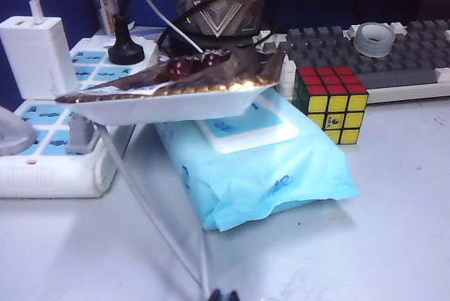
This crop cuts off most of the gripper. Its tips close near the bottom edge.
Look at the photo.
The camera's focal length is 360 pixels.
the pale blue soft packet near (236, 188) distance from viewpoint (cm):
23.7
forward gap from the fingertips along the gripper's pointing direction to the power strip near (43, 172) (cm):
16.3
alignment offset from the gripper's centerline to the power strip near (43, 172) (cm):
left 15.3, then down 6.9
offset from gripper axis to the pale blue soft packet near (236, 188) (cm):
left 0.8, then down 5.9
